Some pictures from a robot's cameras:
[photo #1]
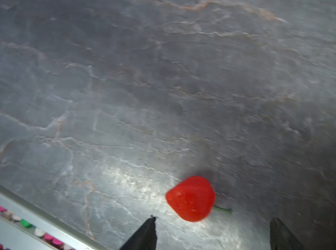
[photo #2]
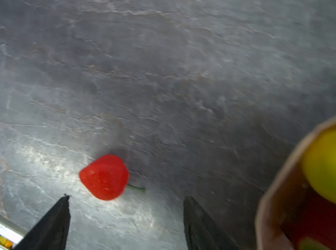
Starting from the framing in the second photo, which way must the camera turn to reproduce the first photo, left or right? left
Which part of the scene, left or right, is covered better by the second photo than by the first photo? right
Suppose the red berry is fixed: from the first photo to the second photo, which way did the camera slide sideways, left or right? right
